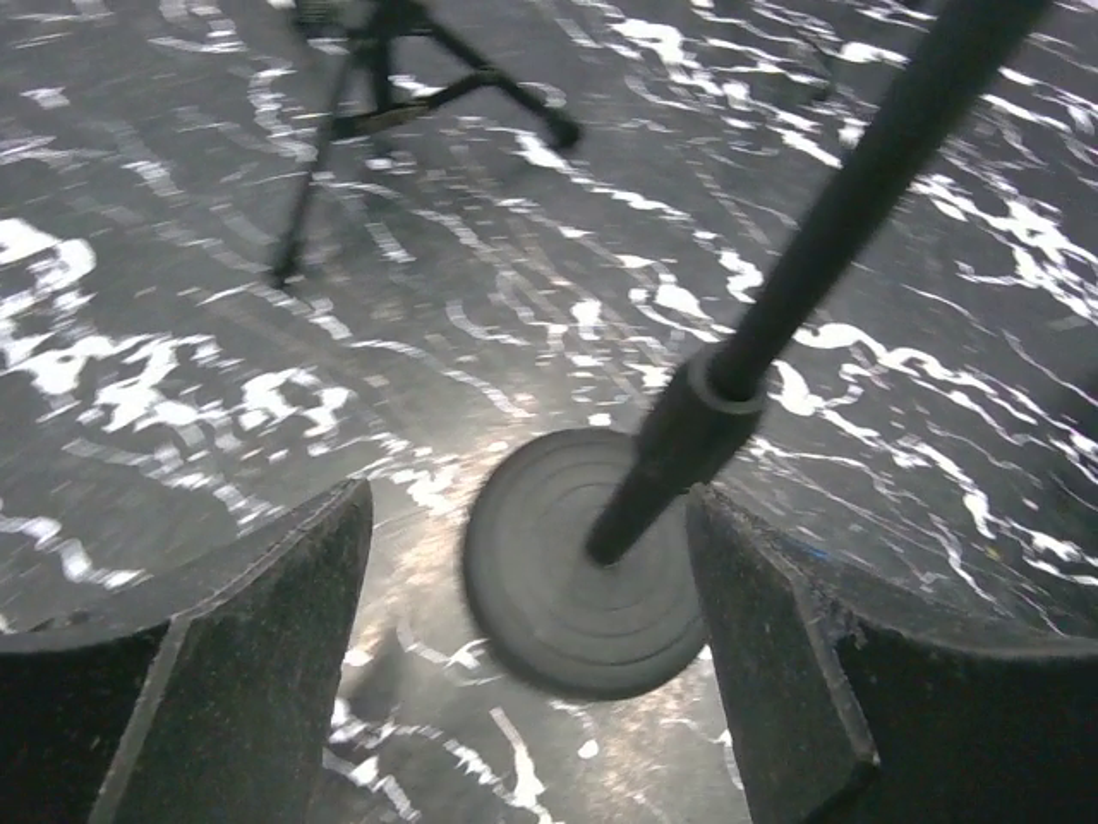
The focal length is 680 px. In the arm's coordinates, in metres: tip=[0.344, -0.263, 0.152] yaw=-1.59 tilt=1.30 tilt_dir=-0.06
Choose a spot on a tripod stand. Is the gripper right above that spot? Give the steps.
Tripod stand: pixel (371, 35)
Spot straight below the gripper: (483, 593)
Offset right in the image ~ -0.059 m
Offset up in the image ~ 0.213 m
Image right, in the arm's axes = (cos(yaw), sin(yaw)) = (cos(-1.59), sin(-1.59)) = (-0.019, -1.000)
Image up, in the arm's axes = (-sin(yaw), cos(yaw)) = (1.000, -0.019)
Move = offset right * image right + offset up * image up = -0.059 * (-0.019, -1.000) + 0.213 * (1.000, -0.019) = (0.214, 0.055) m
New position = tip + move = (0.344, -0.263) + (0.214, 0.055) = (0.558, -0.208) m
Length of the move = sqrt(0.214**2 + 0.055**2) = 0.221 m
Lined up (within 0.02 m)? 0.221 >= 0.02, so no
